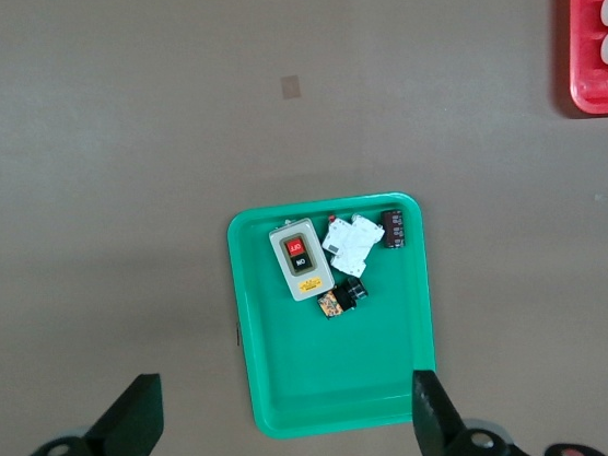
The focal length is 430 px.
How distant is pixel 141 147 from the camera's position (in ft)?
1.91

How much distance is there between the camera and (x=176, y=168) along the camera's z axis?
0.59 metres

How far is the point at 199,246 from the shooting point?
0.60m

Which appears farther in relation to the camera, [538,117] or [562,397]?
[562,397]

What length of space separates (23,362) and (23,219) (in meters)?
0.21

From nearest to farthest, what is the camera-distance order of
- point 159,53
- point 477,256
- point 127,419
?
point 127,419, point 159,53, point 477,256

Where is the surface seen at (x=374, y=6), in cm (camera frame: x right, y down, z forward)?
(9.4, -29.7, 55.6)

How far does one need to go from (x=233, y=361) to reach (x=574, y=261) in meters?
0.52

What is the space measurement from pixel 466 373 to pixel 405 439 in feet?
0.45

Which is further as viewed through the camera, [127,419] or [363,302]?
[363,302]

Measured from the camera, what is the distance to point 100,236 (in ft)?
1.97

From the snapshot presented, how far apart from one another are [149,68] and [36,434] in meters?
0.56

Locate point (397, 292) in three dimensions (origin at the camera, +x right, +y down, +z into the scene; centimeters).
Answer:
(13.5, 9.3, 61.0)

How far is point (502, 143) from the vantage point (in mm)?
581

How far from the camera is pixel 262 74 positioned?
56.9 cm

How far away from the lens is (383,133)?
580 mm

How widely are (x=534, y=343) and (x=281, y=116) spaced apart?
0.50 m

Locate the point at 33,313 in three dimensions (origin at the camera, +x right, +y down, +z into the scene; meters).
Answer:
(-0.387, 0.122, 0.615)

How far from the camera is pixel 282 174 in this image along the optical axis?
0.59m

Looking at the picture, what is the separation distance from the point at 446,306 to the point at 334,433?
0.839ft

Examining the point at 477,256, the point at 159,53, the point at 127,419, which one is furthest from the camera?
the point at 477,256

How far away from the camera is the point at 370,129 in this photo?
0.58 meters
